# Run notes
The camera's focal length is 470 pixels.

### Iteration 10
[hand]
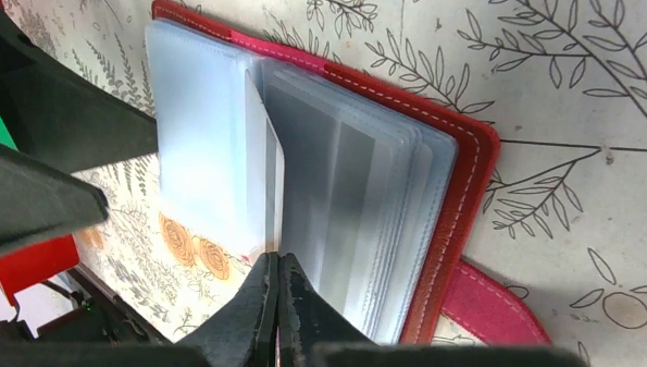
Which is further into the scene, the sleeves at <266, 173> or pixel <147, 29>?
Pixel <147, 29>
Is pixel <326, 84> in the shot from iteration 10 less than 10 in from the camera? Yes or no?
Yes

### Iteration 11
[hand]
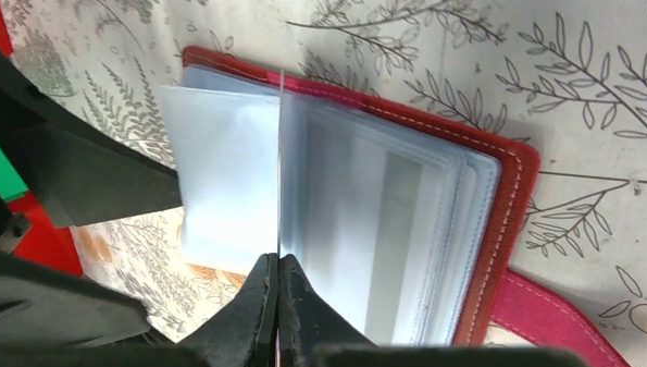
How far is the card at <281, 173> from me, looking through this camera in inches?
7.1 in

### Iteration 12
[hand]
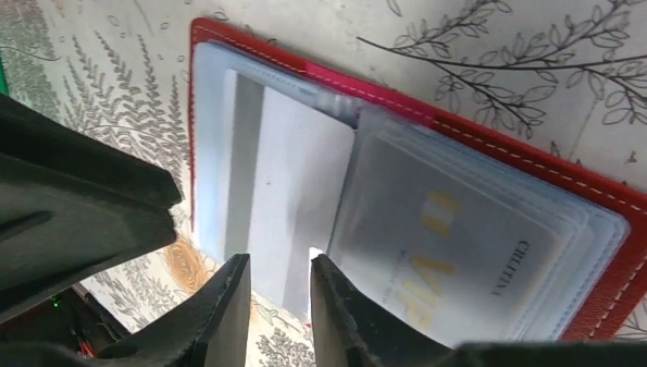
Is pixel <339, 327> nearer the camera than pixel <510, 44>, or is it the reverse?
Pixel <339, 327>
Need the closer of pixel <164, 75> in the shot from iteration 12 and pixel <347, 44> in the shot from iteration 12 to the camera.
Pixel <347, 44> in the shot from iteration 12
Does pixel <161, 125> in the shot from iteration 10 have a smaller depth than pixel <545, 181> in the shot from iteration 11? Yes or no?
No
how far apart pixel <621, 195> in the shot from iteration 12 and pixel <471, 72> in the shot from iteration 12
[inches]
1.7 in
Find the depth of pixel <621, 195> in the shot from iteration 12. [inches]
4.1 in
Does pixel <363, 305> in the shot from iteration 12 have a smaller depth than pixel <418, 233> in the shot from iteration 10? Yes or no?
Yes
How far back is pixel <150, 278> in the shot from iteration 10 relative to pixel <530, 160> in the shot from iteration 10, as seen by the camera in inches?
8.9 in
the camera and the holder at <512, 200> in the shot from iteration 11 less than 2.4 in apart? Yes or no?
No
